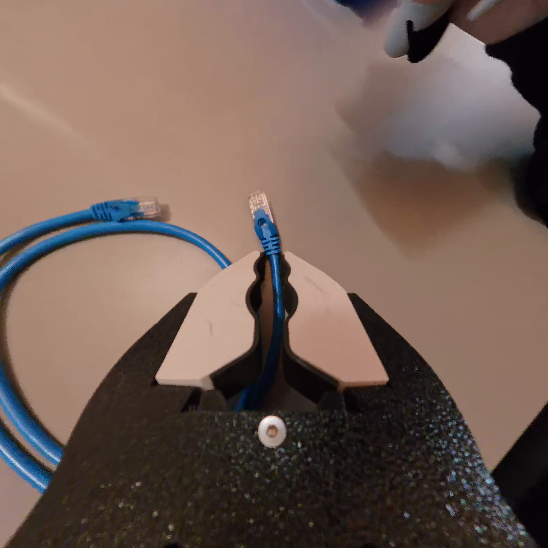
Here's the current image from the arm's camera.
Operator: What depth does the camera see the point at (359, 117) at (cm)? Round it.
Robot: Its depth is about 17 cm.
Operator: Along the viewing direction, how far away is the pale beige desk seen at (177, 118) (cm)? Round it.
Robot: Approximately 16 cm.
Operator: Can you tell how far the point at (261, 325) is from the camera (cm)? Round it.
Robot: About 14 cm.
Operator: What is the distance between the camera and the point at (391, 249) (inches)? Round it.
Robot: That's 6 in.
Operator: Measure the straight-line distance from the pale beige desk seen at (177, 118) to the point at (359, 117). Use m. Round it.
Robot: 0.13 m
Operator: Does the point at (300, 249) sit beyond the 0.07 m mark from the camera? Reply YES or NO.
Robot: YES
